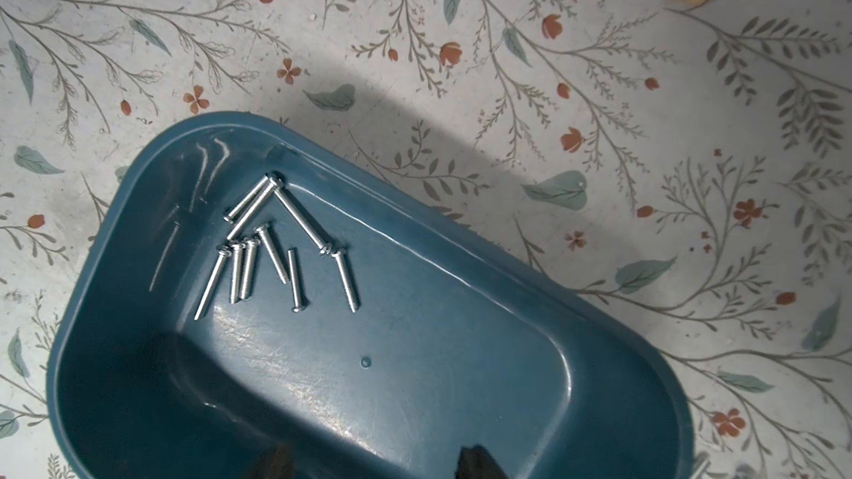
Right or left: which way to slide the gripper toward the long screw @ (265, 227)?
left
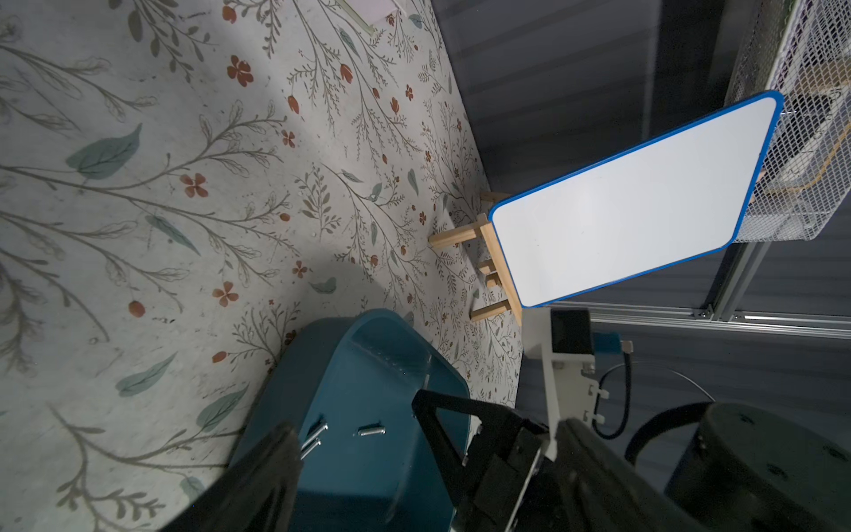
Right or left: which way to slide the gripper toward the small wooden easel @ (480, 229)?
right
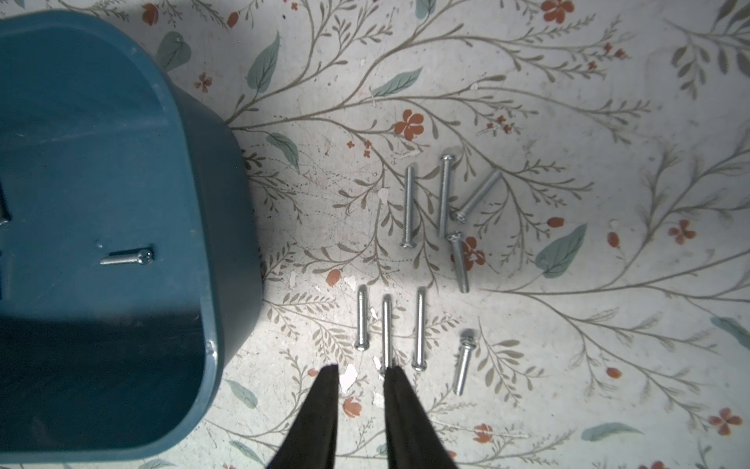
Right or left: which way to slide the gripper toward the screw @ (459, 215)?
right
